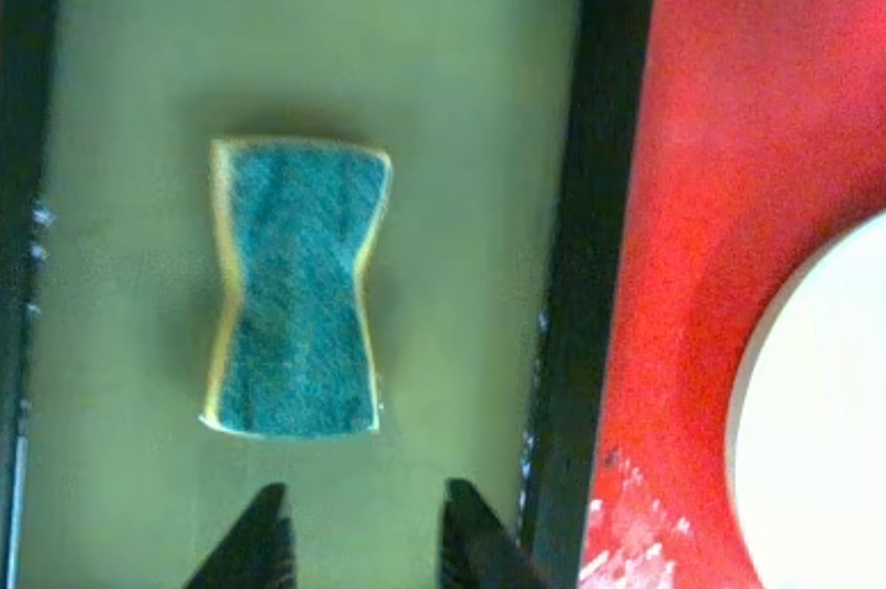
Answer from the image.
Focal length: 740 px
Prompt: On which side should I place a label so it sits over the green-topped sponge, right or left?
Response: left

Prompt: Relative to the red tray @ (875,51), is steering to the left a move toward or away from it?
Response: away from

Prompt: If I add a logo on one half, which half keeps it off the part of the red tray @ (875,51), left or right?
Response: left

